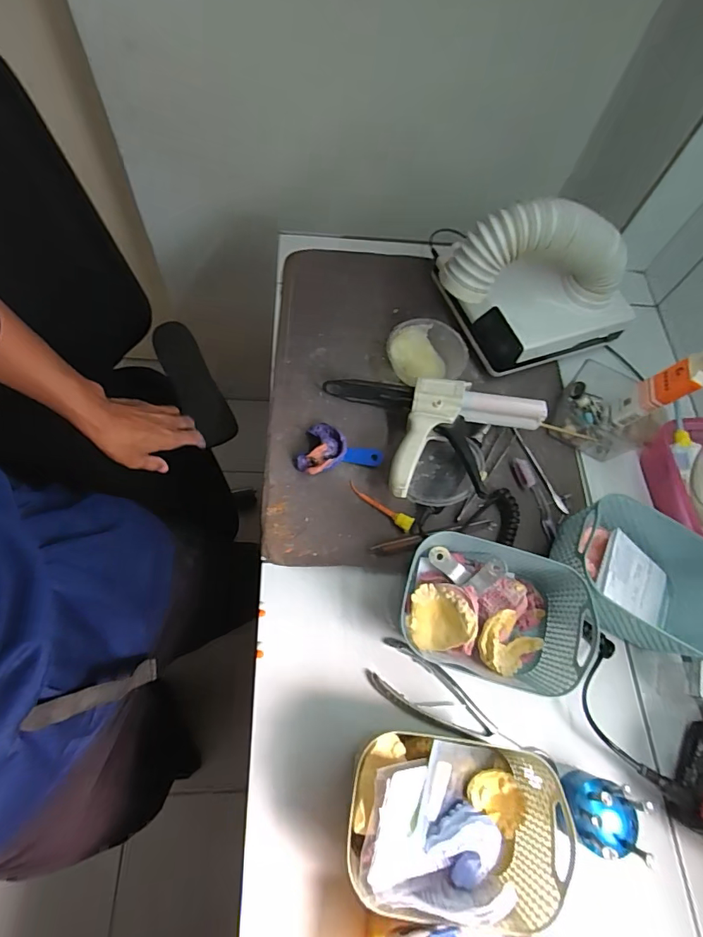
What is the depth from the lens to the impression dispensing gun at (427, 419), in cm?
54.3
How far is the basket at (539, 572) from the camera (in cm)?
45.4
